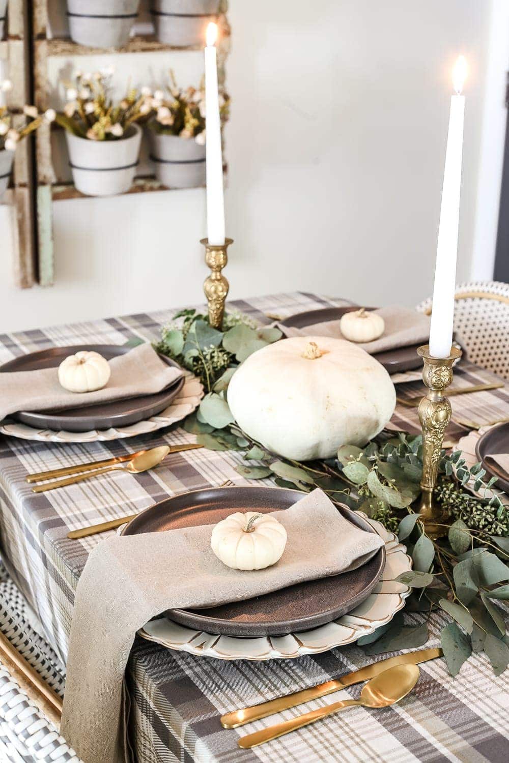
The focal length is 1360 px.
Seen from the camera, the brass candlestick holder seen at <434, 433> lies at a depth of 149 centimeters.
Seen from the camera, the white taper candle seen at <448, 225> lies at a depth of 141 centimeters.
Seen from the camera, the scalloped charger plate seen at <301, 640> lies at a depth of 130 centimeters.
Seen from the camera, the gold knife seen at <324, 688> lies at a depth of 128 centimeters.
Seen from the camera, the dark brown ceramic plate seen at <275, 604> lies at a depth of 136 centimeters.
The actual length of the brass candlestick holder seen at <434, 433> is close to 21 centimeters.
